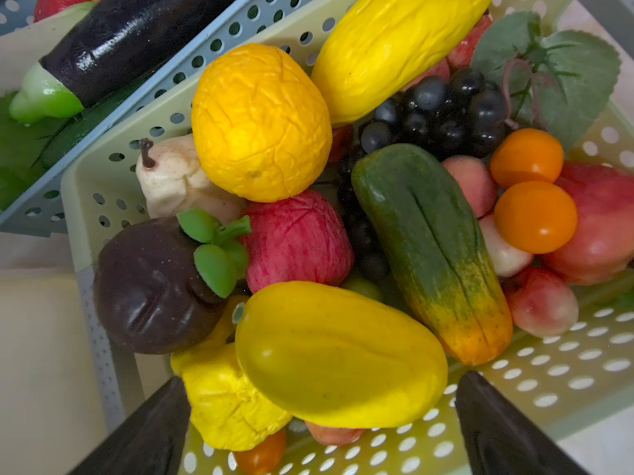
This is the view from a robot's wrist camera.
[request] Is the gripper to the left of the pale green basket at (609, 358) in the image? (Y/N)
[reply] Y
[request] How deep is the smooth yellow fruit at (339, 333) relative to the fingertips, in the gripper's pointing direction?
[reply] Approx. 0.02 m
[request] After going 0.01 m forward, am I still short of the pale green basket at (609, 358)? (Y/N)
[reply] Y
